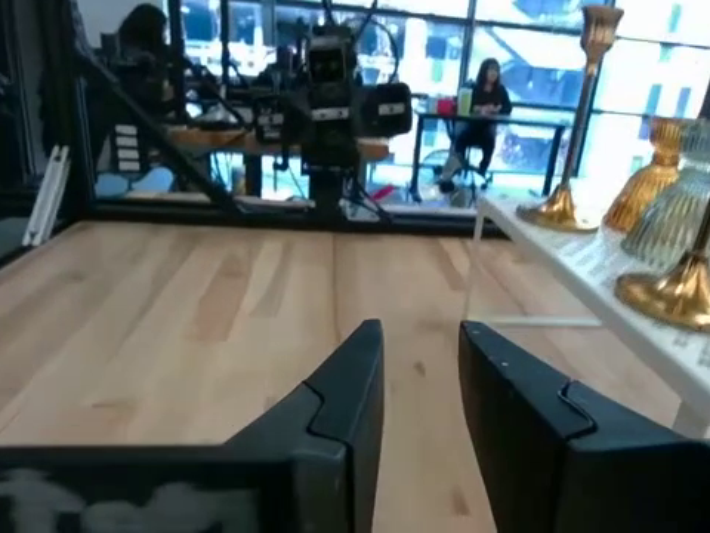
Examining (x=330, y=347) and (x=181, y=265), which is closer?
(x=330, y=347)

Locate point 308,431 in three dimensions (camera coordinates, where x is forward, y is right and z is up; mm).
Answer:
(61, -6, -21)

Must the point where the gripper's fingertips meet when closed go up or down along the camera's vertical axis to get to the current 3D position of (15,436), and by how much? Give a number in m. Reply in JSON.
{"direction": "down", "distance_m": 0.093}

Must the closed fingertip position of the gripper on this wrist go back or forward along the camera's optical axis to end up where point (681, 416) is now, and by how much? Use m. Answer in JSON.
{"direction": "forward", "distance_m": 0.081}

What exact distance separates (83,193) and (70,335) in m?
0.360

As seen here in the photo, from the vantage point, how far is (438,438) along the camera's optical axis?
0.341 meters

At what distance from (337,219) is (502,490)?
0.694m

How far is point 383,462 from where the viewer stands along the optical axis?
1.045 feet

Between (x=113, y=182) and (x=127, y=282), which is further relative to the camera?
(x=113, y=182)

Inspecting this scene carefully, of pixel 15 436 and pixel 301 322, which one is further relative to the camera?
pixel 301 322

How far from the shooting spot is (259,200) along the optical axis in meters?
0.830

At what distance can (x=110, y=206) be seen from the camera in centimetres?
75.1

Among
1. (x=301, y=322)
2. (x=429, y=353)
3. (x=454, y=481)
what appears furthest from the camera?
(x=301, y=322)

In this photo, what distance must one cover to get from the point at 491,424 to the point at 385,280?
20.33 inches

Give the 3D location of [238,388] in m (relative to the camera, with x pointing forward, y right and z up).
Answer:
(0.386, -0.091, -0.096)

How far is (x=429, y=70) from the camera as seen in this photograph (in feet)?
14.410

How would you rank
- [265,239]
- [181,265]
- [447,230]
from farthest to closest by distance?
[447,230] → [265,239] → [181,265]

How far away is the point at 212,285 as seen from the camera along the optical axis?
557 mm

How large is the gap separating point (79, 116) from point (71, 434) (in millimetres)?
514

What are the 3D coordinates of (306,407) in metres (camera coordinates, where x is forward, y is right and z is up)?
(0.068, -0.007, -0.020)

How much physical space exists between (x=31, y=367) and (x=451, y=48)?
459.4 cm

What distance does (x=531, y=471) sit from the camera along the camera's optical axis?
0.225 ft

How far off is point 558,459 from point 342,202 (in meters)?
0.713

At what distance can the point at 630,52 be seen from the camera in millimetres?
4501

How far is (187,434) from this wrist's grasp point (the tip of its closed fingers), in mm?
279

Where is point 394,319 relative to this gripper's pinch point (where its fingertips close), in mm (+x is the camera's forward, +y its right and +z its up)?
(399, 25, -37)

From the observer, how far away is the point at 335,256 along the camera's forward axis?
26.26 inches
